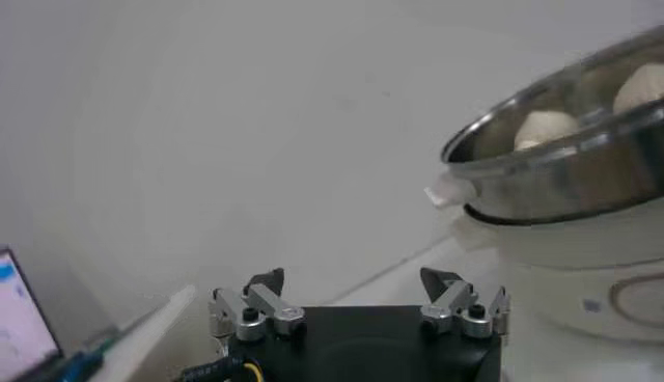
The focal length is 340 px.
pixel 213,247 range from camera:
715 mm
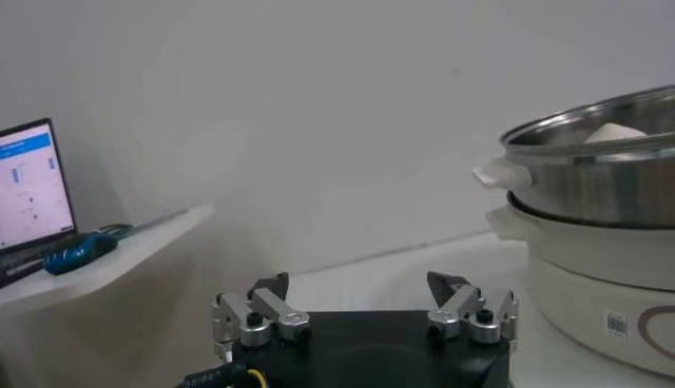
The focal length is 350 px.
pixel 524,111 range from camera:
641 mm
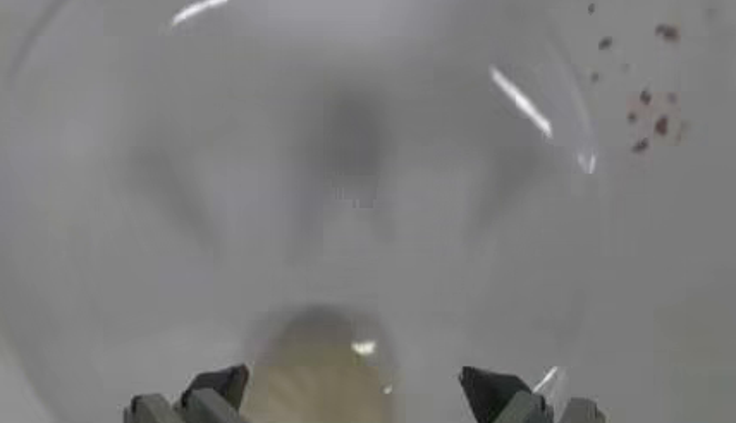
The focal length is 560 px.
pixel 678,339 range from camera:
349 mm
